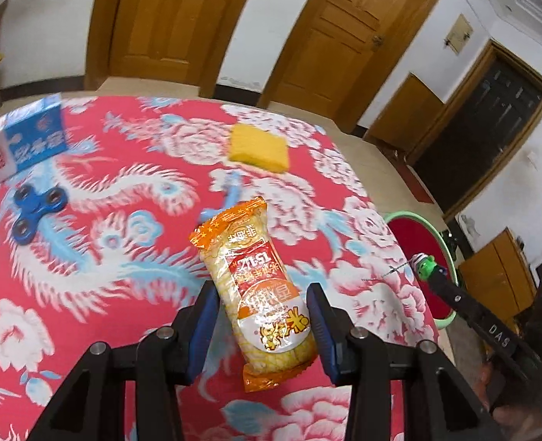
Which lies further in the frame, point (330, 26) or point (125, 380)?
point (330, 26)

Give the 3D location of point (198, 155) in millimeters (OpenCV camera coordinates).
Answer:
(-86, -78, 270)

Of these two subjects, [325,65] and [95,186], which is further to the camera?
[325,65]

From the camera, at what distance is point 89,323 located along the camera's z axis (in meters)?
0.121

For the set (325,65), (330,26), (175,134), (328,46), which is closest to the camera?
(175,134)

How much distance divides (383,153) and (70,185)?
2.556m

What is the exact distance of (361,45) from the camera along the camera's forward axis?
5.055 ft

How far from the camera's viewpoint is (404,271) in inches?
11.20

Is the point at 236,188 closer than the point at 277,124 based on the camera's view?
Yes

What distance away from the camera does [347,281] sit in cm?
23.7

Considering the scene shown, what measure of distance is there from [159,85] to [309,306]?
1.876m

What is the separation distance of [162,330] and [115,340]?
0.096m

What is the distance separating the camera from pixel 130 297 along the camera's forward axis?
5.81 inches

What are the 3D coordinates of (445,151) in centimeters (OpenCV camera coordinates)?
(197.2, -79.4, 206.6)

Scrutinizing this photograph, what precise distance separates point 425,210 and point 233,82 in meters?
1.969

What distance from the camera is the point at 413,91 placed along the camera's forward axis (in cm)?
173.5

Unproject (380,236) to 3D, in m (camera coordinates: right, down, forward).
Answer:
(0.154, 0.021, 0.310)

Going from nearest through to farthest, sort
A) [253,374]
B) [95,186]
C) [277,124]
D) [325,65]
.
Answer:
[253,374]
[95,186]
[277,124]
[325,65]

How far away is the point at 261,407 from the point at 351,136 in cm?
233.4

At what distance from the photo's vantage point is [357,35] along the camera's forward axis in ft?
4.789

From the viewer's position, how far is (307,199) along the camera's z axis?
11.64 inches

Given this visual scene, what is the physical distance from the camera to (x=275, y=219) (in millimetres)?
252

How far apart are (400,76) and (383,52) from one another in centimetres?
27.5
